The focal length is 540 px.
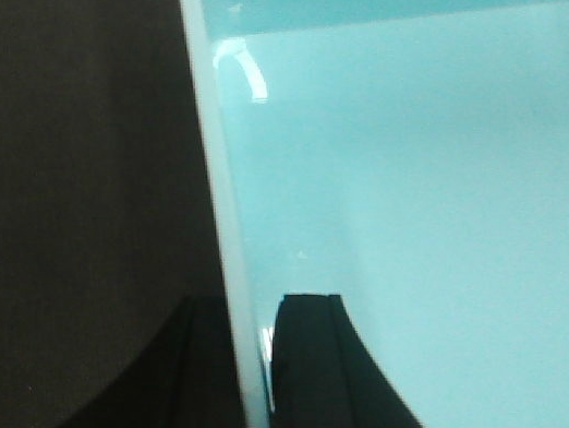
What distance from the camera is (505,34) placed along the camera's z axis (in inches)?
8.99

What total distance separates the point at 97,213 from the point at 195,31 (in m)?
0.215

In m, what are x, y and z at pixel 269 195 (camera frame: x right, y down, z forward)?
(-0.006, -0.007, 0.217)

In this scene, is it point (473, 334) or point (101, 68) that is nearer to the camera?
point (473, 334)

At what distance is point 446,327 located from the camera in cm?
21.2

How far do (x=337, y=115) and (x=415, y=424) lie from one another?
158 millimetres

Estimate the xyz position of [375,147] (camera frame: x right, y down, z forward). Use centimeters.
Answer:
(3.7, -2.7, 21.9)

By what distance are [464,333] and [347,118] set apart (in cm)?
9.4

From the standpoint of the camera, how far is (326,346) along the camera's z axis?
0.090 m

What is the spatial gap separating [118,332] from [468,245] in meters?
0.195

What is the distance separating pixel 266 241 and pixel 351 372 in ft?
0.434

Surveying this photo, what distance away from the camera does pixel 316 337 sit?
3.64 inches

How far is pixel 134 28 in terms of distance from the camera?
344 millimetres

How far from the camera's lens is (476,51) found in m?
0.227

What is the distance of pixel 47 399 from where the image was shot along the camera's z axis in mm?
298

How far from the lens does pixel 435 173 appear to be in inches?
8.64

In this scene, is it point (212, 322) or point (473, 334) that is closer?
point (212, 322)

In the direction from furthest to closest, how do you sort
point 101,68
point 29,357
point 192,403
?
point 101,68 > point 29,357 > point 192,403

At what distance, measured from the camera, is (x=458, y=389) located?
8.34 inches

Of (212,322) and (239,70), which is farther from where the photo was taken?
(239,70)

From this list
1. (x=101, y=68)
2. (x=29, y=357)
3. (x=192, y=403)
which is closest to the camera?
(x=192, y=403)

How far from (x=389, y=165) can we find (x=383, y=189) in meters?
0.010

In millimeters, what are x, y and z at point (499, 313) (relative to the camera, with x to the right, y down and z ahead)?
(81, 37, 214)
